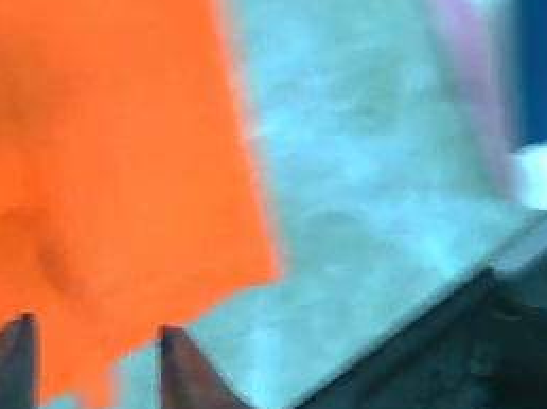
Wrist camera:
The point at column 270, row 26 from the point at column 272, row 232, distance?
1: 0.029 metres
2: 0.051 metres
3: 0.090 metres
4: 0.016 metres

3: 0.090 metres

What's the range from the camera to the point at column 251, row 151?
1: 0.684 metres
2: 0.367 metres

2: 0.367 metres

Tell me the distance between the camera and the point at column 272, row 232.
1: 1.495 metres
2: 0.381 metres
3: 0.755 metres

2: 0.381 metres

Please compute the straight-line distance between the point at column 420, row 321 and the point at column 45, row 255.
1: 0.132 metres
2: 0.222 metres
3: 0.376 metres
4: 0.078 metres

2: 0.222 metres

Please determine how far apart the point at column 251, row 151 and the point at column 287, row 18 are.
1: 0.006 metres
2: 0.028 metres
3: 0.013 metres
4: 0.060 metres

4: 0.060 metres

depth from camera for the point at column 287, row 18
1: 0.234 metres
2: 0.372 metres

2: 0.372 metres

i need the depth for the point at column 314, row 321
1: 0.131 metres
2: 0.230 metres
3: 0.404 metres
4: 0.075 metres

3: 0.404 metres

What distance is the point at column 420, row 321 from the camera at?
1: 0.236 metres
2: 0.124 metres
3: 0.451 metres

3: 0.451 metres

